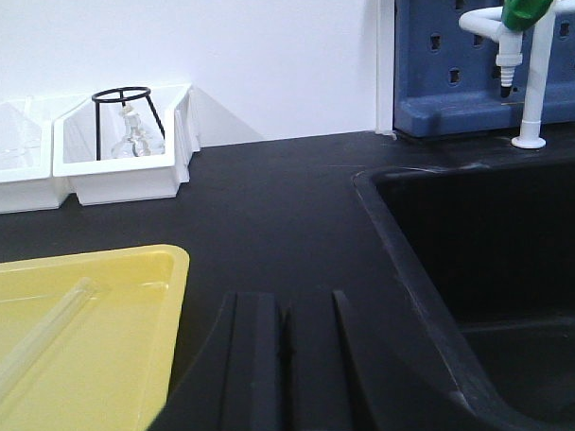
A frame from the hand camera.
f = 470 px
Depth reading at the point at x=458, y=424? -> 6.8 cm
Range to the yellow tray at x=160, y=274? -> 44.0 cm
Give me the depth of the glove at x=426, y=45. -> I can't see the glove here.
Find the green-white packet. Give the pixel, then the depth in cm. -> I can't tell, because I don't see any green-white packet.
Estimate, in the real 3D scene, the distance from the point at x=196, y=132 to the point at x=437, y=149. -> 39.8 cm
